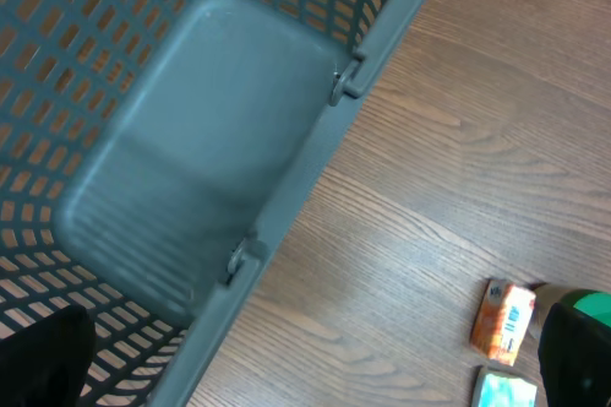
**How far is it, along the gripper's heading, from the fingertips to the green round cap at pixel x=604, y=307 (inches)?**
7.7 in

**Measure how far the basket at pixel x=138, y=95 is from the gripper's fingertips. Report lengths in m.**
0.440 m

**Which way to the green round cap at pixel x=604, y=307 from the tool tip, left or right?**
right

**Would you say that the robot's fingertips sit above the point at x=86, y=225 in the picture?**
no

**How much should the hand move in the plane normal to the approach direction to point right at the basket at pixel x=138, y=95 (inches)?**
7.7 in left and 1.4 in down

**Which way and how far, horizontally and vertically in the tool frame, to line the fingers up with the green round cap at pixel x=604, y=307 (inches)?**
10.4 in right and 6.9 in down

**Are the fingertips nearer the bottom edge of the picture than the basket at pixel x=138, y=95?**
yes

